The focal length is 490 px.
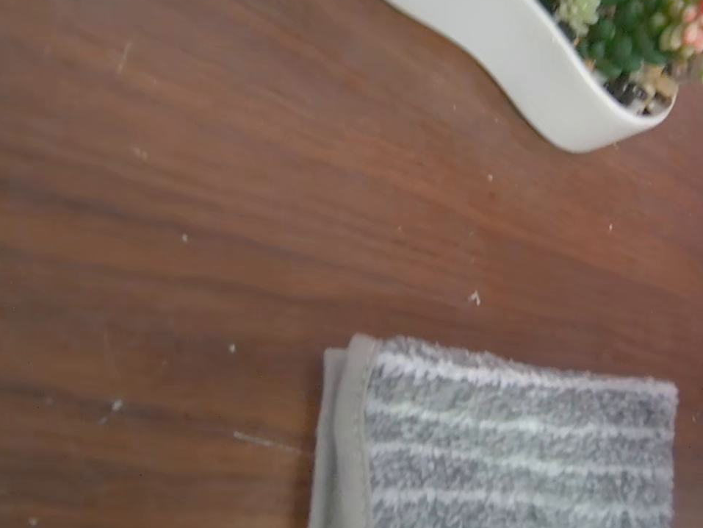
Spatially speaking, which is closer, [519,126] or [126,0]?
[126,0]

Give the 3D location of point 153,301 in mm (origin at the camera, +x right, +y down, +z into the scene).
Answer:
(-53, 10, 147)

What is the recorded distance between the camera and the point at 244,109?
0.17 m

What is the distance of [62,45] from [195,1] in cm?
4.0

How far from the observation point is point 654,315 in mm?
217

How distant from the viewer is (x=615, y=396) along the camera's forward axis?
17.4 centimetres

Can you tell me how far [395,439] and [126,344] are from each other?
0.254 feet

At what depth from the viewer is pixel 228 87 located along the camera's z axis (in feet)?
0.55

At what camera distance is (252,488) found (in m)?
0.15

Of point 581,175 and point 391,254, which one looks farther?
point 581,175

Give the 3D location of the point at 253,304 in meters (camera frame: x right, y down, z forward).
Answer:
(-0.028, 0.012, 0.156)

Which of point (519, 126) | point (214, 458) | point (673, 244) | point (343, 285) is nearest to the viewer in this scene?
point (214, 458)

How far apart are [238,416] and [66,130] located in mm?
87

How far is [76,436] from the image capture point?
136 millimetres

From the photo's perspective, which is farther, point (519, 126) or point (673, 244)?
point (673, 244)

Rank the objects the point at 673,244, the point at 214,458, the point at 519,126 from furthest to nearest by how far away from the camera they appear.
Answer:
1. the point at 673,244
2. the point at 519,126
3. the point at 214,458

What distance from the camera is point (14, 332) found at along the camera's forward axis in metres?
0.14

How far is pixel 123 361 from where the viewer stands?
14.3cm

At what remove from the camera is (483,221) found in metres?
0.19

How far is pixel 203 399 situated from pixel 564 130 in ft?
0.54

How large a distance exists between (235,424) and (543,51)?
0.16 meters

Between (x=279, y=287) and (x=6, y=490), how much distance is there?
77 millimetres

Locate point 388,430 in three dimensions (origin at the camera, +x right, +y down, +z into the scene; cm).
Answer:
(1.2, 4.6, 14.5)
